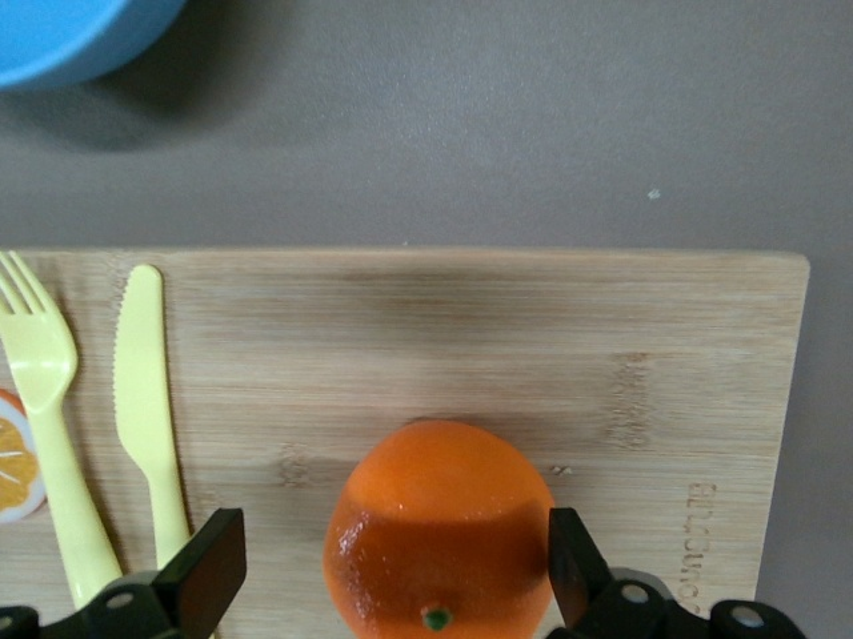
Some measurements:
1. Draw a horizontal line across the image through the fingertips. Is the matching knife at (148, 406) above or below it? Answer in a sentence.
The matching knife at (148, 406) appears above the fingertips in the image.
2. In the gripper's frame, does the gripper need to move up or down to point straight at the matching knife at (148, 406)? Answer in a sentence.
For pointing at the matching knife at (148, 406), the required vertical shift in the gripper's frame is up.
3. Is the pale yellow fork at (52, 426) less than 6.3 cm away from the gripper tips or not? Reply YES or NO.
NO.
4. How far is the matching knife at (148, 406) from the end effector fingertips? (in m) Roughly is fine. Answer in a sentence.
The matching knife at (148, 406) sits 0.10 m from the gripper's fingertips.
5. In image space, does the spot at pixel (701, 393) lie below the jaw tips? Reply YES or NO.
NO.
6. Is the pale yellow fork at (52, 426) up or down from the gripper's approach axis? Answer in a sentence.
To aim directly at the pale yellow fork at (52, 426), the end effector must shift, in its own frame, up.
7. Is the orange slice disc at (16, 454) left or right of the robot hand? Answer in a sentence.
In this image, the orange slice disc at (16, 454) sits on the gripper's left.
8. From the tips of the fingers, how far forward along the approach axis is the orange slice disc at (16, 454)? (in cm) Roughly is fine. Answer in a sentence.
The remaining forward travel before the fingers are even with the orange slice disc at (16, 454) is 3 cm.
